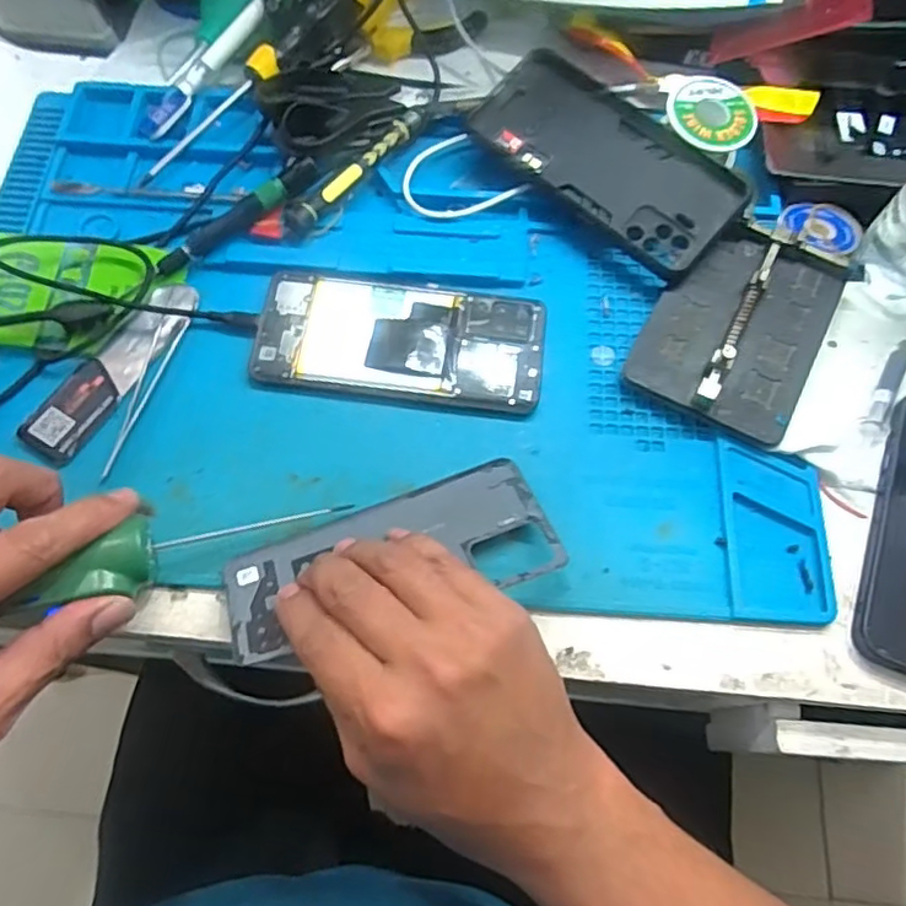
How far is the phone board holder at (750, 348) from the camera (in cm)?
37.7
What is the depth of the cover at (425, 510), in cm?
33.0
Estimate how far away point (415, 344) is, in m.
0.380
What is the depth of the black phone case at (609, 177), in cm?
40.9
